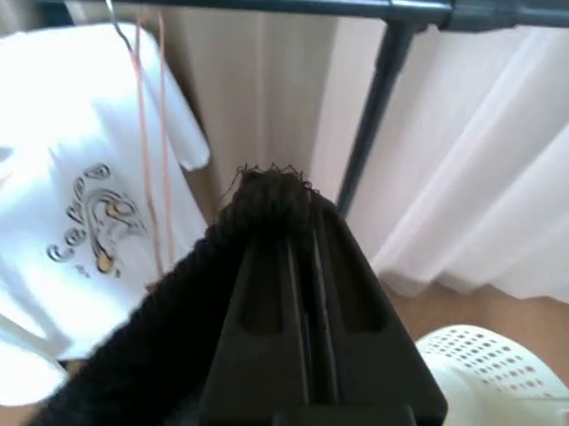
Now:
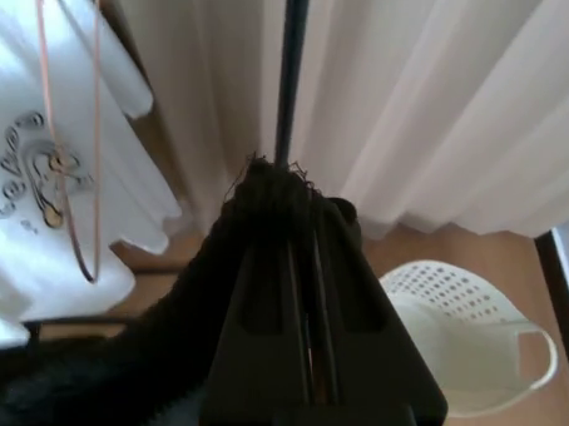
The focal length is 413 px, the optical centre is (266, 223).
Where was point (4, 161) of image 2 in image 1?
[70, 210]
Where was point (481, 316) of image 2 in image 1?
[523, 388]
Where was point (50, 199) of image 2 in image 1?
[104, 245]
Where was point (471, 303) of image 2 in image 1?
[512, 373]
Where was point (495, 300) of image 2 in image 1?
[539, 372]
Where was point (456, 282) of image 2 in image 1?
[496, 350]
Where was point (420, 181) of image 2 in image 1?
[462, 243]
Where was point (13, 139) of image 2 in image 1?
[79, 189]
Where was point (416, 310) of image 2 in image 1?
[451, 374]
